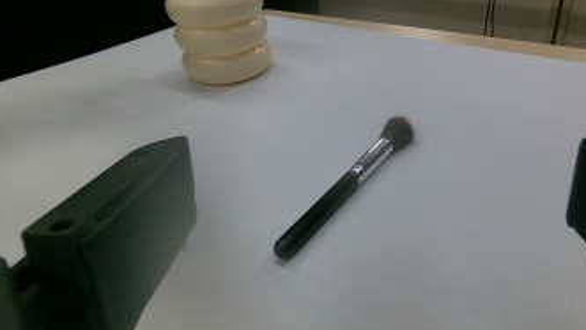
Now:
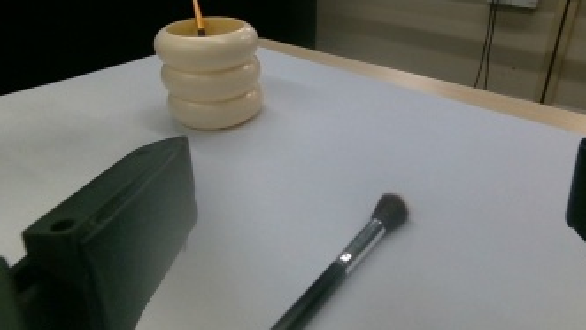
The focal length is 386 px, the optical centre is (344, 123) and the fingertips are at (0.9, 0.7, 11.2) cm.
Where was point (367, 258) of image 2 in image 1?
[377, 170]
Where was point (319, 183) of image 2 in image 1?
[329, 117]
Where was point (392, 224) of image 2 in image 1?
[399, 143]
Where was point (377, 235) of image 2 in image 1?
[386, 151]
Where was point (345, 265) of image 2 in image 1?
[358, 175]
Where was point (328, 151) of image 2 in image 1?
[337, 92]
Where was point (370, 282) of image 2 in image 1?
[378, 197]
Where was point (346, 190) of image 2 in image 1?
[355, 121]
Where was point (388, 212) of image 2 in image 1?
[395, 131]
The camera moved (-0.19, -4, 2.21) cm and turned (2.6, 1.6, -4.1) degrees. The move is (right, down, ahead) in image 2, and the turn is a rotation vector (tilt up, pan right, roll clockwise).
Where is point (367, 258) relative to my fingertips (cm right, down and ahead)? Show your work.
Same point in image 1: (377, 170)
Lens distortion: small
With the camera's turn undone = (377, 170) rotated by (-2.6, -1.6, 4.1) degrees = (362, 190)
Parallax in y = 190 − 258 = -68 px
Pixels from centre = 190 − 123 = 67 px
Depth = (focal length × move down − pixels from centre × move ahead) ÷ parallax = (386 × (-4) − 67 × 2.21) ÷ (-68) = (-1544 − 148.07) ÷ (-68) = -1692.07 ÷ (-68) = 24.9 cm
Right of the camera = (x − centre x) × depth ÷ focal length = (367 − 344) × 24.9 ÷ 386 = 1.5 cm
Down from the camera = (y − centre y) × depth ÷ focal length = (258 − 123) × 24.9 ÷ 386 = 8.7 cm
From the fingertips = (right, down, depth) − fingertips = (1.5, 8.7, 24.9) − (0.9, 0.7, 11.2) = (0.6, 8.0, 13.7) cm
If I closed now, would that point be between the fingertips? no
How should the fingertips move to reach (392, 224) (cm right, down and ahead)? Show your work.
Same point in image 1: (399, 143)
Lens distortion: small
With the camera's turn undone = (399, 143) rotated by (-2.6, -1.6, 4.1) degrees = (386, 164)
Parallax in y = 164 − 224 = -60 px
Pixels from centre = 164 − 123 = 41 px
Depth = (focal length × move down − pixels from centre × move ahead) ÷ parallax = (386 × (-4) − 41 × 2.21) ÷ (-60) = (-1544 − 90.61) ÷ (-60) = -1634.61 ÷ (-60) = 27.2 cm
Right of the camera = (x − centre x) × depth ÷ focal length = (392 − 344) × 27.2 ÷ 386 = 3.4 cm
Down from the camera = (y − centre y) × depth ÷ focal length = (224 − 123) × 27.2 ÷ 386 = 7.1 cm
From the fingertips = (right, down, depth) − fingertips = (3.4, 7.1, 27.2) − (0.9, 0.7, 11.2) = (2.5, 6.4, 16.0) cm
If I closed now, would that point be between the fingertips? no
